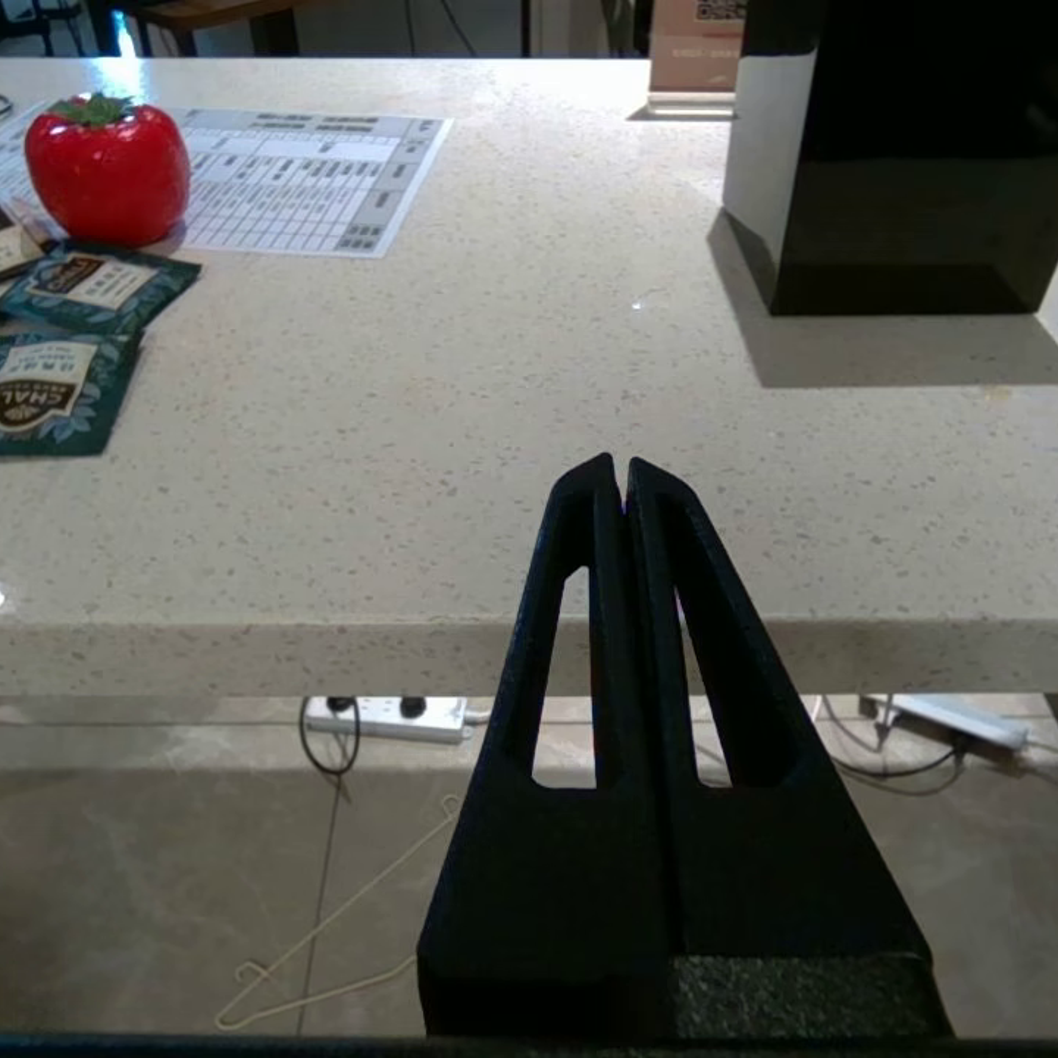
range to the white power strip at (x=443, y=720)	51 inches
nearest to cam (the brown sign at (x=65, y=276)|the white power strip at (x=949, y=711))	the brown sign
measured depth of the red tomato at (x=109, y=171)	19 inches
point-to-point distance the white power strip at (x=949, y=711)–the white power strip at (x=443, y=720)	28 inches
